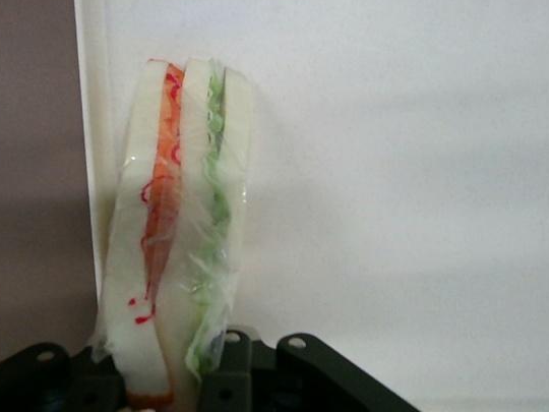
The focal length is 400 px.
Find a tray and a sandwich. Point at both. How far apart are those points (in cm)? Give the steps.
Tray: pixel (371, 127), depth: about 19.4 cm
Sandwich: pixel (178, 229), depth: about 12.0 cm
Offset across the image: about 9.4 cm
Depth offset = 19.4 - 12.0 = 7.4 cm
Straight-line distance = sqrt(offset across the image^2 + depth offset^2) = sqrt(9.4^2 + 7.4^2) = 12.0 cm
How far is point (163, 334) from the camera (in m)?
0.10
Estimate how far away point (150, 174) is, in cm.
13.0
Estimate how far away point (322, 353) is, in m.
0.11
